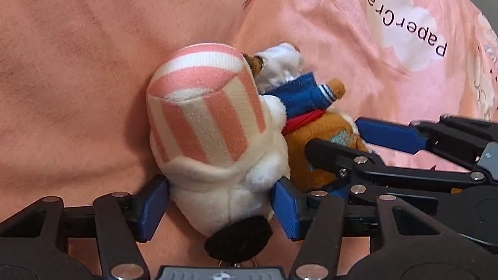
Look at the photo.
If you tore the picture into two strips with a vertical tear separating the blue jacket seen at <302, 95> from the striped hat seen at <204, 104>, which strip would the blue jacket seen at <302, 95> be on, the left or right strip?
A. left
B. right

B

Which direction should the blue jacket seen at <302, 95> be pushed, away from the camera or toward the camera, so it ends up the same distance from the lens as the striped hat seen at <204, 104>?
A. away from the camera
B. toward the camera

B

Would it be false to say the striped hat seen at <204, 104> is to the left of the blue jacket seen at <302, 95> from the camera's view?
A. yes
B. no

B

If a robot cleared objects in order of distance from the camera, nearest first, would the striped hat seen at <204, 104> be cleared before the blue jacket seen at <302, 95>?
A. no
B. yes

B

